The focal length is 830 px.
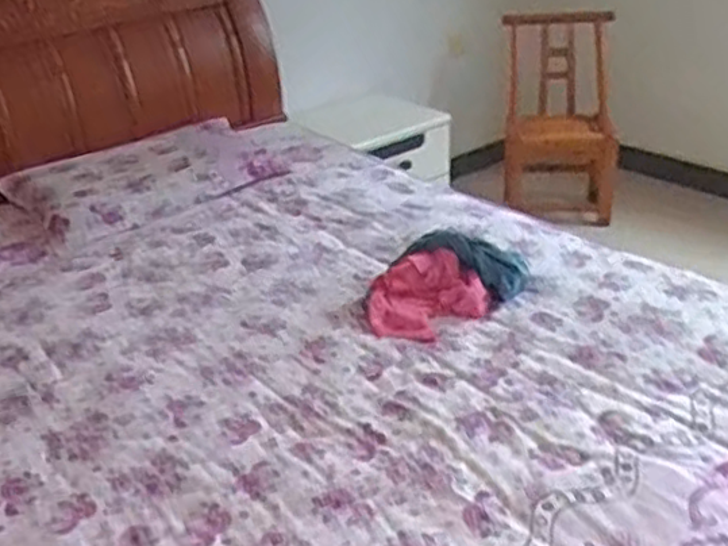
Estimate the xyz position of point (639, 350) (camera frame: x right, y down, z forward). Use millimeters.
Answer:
(527, 149, 1630)

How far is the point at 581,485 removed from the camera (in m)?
1.29

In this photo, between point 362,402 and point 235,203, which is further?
point 235,203

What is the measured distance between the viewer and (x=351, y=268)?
2.02m

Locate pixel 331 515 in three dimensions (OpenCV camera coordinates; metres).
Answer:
(-0.048, 0.361, 1.239)

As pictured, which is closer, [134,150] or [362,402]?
[362,402]

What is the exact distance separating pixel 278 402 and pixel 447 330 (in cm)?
39.9

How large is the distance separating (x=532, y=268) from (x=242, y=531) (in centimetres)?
97.5

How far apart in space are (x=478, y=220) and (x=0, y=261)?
49.90 inches

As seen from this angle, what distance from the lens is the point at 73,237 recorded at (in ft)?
7.54

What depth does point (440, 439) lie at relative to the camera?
1392 mm

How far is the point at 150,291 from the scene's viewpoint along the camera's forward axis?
6.435 ft

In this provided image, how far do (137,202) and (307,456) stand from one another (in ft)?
4.07

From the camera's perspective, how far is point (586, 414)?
57.32 inches

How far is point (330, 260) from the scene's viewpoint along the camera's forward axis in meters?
2.04

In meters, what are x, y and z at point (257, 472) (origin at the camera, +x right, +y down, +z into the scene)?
(-0.173, 0.322, 1.340)

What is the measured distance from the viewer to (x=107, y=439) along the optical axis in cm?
142.0

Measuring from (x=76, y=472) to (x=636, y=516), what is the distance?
87.7 centimetres

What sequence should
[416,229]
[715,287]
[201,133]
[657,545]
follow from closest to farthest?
[657,545] → [715,287] → [416,229] → [201,133]

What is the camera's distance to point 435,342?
166.8cm

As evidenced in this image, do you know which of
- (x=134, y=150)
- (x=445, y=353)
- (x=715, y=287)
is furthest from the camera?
(x=134, y=150)

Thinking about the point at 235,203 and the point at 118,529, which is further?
the point at 235,203

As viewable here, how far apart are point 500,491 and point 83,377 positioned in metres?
0.83
